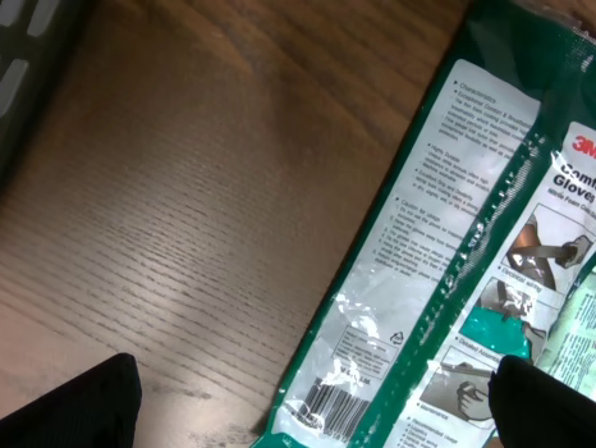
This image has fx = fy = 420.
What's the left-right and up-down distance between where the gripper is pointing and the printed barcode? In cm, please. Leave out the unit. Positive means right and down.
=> (1.3, 13.5)
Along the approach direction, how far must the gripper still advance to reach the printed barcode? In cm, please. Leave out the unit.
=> 10.7
